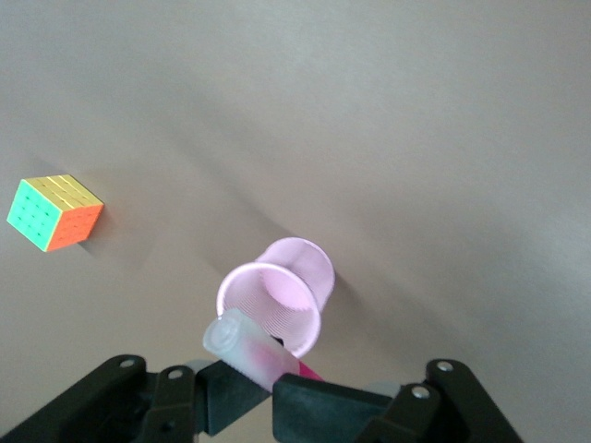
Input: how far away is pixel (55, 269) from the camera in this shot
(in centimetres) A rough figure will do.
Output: About 48 centimetres
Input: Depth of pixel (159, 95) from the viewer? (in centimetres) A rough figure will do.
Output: About 38 centimetres
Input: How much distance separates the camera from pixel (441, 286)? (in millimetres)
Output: About 350 millimetres
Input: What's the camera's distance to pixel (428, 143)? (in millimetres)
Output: About 325 millimetres
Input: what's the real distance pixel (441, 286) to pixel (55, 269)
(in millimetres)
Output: About 485 millimetres
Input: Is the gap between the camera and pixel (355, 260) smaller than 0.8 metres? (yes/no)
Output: Yes
